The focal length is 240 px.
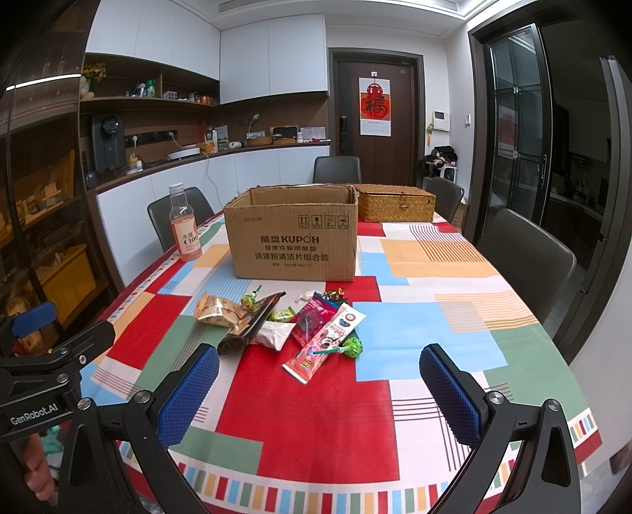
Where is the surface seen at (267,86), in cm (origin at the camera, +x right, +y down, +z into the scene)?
(-46.6, -166.2, 167.5)

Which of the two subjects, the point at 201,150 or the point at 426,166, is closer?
the point at 201,150

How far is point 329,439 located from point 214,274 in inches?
16.16

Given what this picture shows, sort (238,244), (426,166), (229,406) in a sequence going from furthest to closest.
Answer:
(426,166) → (238,244) → (229,406)

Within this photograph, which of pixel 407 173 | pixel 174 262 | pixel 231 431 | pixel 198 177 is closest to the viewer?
pixel 231 431

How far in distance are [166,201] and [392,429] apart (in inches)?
44.97

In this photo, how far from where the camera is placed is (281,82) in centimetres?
165.8

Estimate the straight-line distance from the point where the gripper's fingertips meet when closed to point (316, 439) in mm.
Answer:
152

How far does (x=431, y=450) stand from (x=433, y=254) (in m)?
0.46

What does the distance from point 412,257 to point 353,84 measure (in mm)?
2443

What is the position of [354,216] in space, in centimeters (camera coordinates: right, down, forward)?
(5.6, -9.0, 38.0)

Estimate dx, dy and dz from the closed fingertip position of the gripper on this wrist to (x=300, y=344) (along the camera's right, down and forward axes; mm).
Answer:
(-28, 62, 194)

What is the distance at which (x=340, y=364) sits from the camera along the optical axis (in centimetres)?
29.1

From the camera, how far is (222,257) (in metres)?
0.56

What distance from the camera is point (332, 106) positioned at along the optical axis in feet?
6.57

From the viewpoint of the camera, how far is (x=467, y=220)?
188.1cm

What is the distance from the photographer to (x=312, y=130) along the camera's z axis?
2106 millimetres

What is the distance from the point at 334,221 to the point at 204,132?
8.140ft

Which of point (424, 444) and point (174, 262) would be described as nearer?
point (424, 444)

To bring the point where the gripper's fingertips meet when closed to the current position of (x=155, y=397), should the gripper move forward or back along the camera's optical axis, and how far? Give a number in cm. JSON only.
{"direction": "back", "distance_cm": 6.7}

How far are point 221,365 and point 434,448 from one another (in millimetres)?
275

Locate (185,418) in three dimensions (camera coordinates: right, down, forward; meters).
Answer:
(-0.050, 0.055, 0.069)

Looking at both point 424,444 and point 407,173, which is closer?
point 424,444

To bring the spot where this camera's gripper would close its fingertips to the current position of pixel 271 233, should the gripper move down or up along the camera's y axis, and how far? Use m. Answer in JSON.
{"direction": "up", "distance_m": 0.103}

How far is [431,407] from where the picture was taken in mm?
223

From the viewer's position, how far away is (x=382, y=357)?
0.30m

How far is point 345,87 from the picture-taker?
6.632 feet
